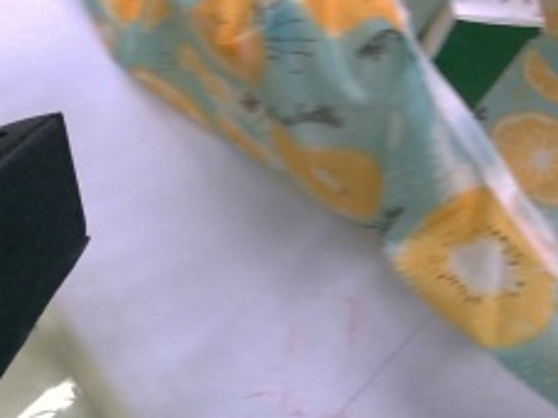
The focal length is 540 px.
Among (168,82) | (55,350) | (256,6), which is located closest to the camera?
(256,6)

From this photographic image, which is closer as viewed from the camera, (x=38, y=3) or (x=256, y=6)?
(x=256, y=6)

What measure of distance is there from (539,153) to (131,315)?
0.626 ft

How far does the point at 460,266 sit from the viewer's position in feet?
0.515

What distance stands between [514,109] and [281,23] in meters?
0.153

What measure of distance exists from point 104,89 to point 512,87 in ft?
0.629

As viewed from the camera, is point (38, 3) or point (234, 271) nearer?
point (234, 271)

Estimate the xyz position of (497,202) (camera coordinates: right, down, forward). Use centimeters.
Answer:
(6.4, -0.2, 15.3)

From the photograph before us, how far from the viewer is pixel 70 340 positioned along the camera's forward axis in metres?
0.190

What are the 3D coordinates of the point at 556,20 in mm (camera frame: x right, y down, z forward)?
(148, -100, 272)

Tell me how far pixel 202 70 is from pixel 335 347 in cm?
11.3

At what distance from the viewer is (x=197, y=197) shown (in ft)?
0.711

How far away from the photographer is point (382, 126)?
152 millimetres

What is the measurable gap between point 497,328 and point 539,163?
11.9cm

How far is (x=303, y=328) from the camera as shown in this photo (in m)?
0.201

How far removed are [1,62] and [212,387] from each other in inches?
6.37

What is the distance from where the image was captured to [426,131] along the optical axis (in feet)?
0.482

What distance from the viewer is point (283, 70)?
0.152 meters

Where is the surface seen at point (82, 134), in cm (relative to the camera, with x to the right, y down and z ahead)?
(-8.0, -3.1, 22.1)

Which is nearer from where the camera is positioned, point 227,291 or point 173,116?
point 227,291

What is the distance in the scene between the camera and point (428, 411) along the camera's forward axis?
19.5cm

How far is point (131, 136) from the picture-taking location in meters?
0.223

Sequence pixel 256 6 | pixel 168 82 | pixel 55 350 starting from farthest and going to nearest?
pixel 168 82 > pixel 55 350 > pixel 256 6
